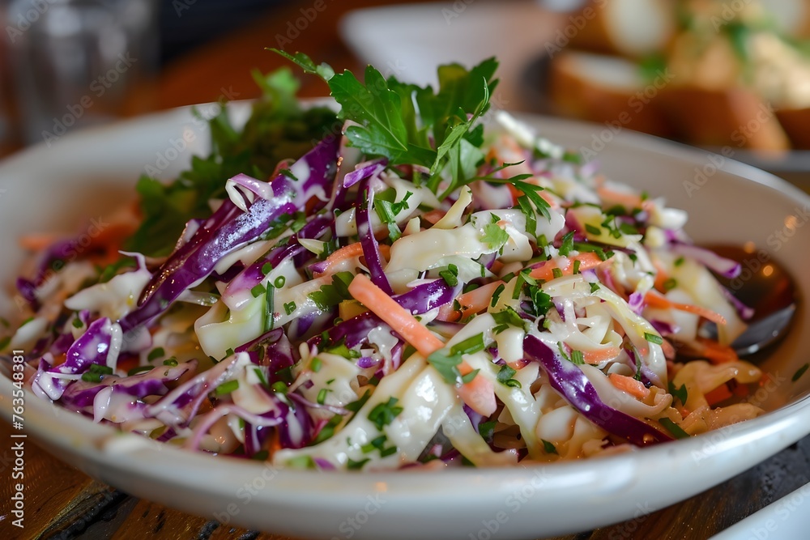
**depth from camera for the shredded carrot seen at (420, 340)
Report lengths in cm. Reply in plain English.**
The camera sees the shredded carrot seen at (420, 340) at a depth of 26.8 cm.

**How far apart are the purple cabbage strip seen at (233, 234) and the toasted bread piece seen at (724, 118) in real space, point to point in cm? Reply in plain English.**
A straight line from the purple cabbage strip seen at (233, 234) to the toasted bread piece seen at (724, 118) would be 30.0 cm long.

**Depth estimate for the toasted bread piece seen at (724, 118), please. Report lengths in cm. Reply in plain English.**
Along the camera's viewing axis, the toasted bread piece seen at (724, 118) is 51.7 cm out.

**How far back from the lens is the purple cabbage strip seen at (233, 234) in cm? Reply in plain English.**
Along the camera's viewing axis, the purple cabbage strip seen at (233, 234) is 29.7 cm out.

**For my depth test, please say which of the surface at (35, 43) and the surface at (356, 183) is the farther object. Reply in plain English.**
Checking the surface at (35, 43) against the surface at (356, 183), the farther from the camera turns out to be the surface at (35, 43).

